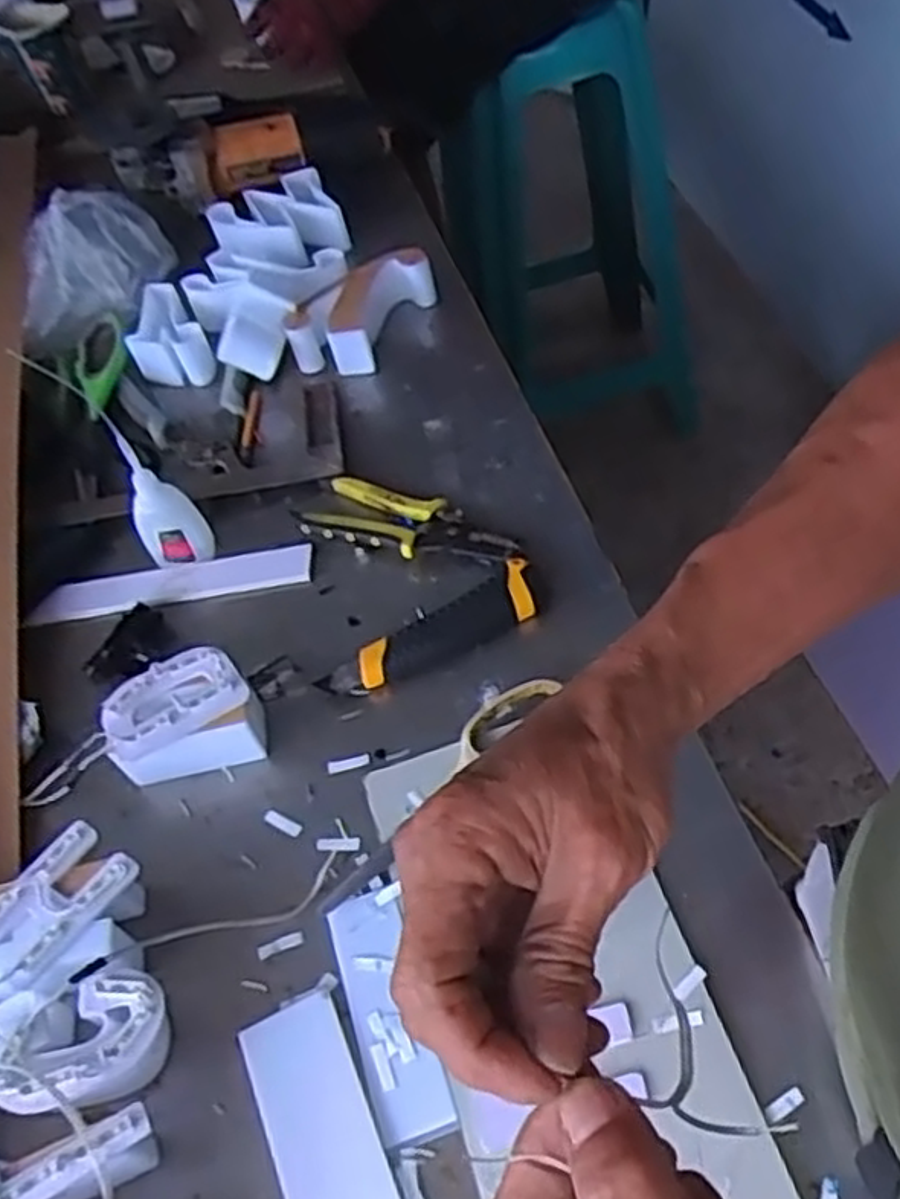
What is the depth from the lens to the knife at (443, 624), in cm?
65.5
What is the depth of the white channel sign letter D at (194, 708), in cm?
61.5
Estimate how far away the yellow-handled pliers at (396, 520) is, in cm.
71.4
